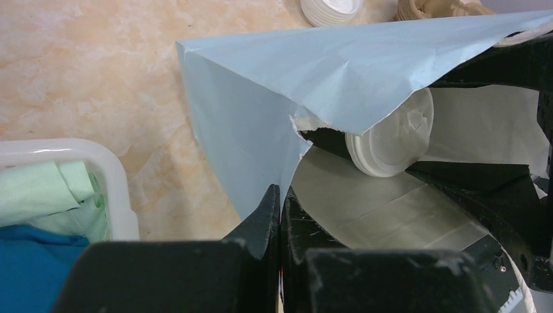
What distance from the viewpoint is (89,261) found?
0.032 m

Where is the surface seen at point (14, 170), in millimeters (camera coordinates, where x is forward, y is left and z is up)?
(185, 178, -9)

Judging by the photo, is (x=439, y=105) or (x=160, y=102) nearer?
(x=439, y=105)

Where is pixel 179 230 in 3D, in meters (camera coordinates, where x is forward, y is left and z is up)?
(0.308, 0.112, -0.081)

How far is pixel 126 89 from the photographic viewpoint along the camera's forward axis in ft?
1.095

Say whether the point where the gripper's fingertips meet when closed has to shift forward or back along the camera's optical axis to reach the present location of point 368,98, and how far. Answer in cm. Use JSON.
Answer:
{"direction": "back", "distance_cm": 4.7}

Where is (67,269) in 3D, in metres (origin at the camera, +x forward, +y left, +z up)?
(0.224, 0.172, -0.091)

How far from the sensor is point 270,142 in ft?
0.456

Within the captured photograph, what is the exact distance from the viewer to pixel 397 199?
21.3cm

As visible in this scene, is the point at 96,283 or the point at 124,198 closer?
the point at 96,283

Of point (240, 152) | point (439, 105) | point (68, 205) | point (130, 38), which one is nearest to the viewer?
point (240, 152)

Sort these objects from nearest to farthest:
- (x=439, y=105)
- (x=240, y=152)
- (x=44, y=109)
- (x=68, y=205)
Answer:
1. (x=240, y=152)
2. (x=68, y=205)
3. (x=439, y=105)
4. (x=44, y=109)

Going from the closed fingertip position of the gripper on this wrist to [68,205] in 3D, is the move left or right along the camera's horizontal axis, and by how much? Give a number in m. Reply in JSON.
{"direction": "left", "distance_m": 0.150}

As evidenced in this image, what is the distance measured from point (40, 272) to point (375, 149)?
0.270 metres

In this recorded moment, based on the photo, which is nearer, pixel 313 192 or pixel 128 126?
pixel 313 192

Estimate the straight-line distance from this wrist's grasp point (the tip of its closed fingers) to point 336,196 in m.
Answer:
0.091

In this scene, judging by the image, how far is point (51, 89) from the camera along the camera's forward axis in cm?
30.8

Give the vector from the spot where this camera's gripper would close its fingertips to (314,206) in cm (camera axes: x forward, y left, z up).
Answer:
(7.3, -2.6, -2.0)

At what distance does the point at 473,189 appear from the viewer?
0.584 ft

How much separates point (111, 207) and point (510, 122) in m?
0.292

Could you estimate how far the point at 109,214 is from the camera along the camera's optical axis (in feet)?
0.673

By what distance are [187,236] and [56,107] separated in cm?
20.1

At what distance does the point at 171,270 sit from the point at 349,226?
18.3cm

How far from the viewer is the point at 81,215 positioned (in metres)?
0.235

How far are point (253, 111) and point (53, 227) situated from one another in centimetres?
21.8

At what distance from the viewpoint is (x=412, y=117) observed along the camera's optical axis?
22.7 cm

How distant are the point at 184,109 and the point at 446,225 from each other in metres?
0.300
